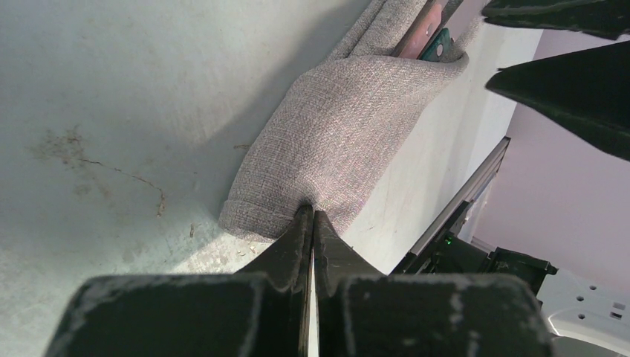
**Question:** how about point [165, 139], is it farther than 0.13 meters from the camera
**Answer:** no

